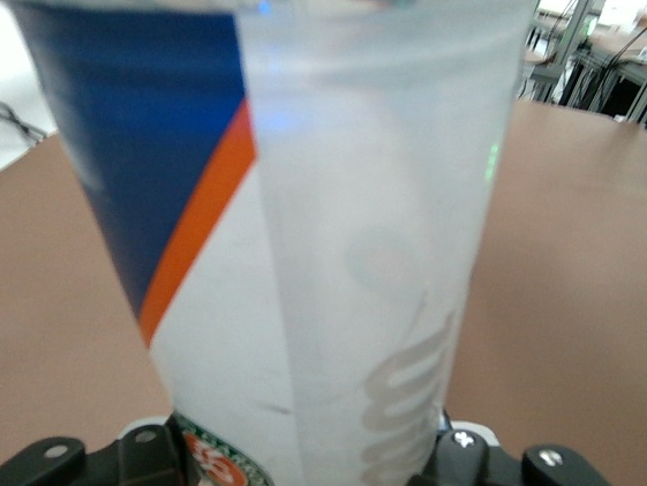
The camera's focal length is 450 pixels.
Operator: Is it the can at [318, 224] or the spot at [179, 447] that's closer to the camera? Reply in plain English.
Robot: The can at [318, 224] is the nearer one.
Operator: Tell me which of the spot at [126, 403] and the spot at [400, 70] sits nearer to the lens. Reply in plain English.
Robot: The spot at [400, 70] is nearer the lens.
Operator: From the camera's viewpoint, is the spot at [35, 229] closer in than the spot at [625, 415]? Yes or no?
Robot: no
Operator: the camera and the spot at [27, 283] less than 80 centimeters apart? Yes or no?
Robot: yes
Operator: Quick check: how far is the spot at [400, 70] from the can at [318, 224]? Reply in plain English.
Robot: They're about 2.5 centimeters apart.
